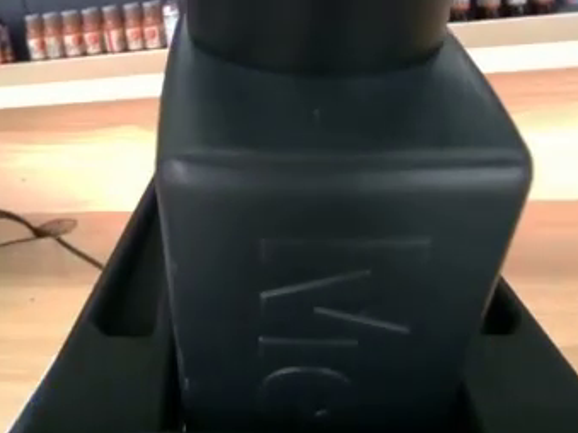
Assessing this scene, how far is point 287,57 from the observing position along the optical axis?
6.1 cm

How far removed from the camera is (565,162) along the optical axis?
21.88 inches

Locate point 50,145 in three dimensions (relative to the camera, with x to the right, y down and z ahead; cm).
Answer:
(-27.1, -8.0, 60.8)

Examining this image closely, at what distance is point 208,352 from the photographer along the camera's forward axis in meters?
0.066

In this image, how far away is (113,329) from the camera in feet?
0.268

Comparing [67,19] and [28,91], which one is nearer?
[28,91]

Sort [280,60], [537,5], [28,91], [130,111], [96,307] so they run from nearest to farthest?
[280,60]
[96,307]
[28,91]
[130,111]
[537,5]

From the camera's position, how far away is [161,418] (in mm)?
68

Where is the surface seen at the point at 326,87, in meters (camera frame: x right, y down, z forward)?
(0.004, -0.014, 0.061)

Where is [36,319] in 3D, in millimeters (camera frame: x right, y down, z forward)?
(-212, 87, 456)

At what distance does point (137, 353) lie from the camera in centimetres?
7.6

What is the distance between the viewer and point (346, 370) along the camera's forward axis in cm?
6.9

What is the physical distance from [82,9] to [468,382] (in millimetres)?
2263

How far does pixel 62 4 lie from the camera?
2020 mm

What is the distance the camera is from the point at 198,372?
0.068 meters

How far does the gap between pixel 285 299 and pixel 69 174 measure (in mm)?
620

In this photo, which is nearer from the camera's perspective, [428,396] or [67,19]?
[428,396]

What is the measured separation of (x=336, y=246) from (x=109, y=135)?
58.3cm

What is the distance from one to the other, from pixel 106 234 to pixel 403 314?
56.7cm

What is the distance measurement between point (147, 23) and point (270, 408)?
6.556ft

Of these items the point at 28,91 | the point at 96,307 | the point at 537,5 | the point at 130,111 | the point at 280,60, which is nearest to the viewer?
the point at 280,60

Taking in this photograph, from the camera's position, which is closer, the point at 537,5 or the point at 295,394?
the point at 295,394
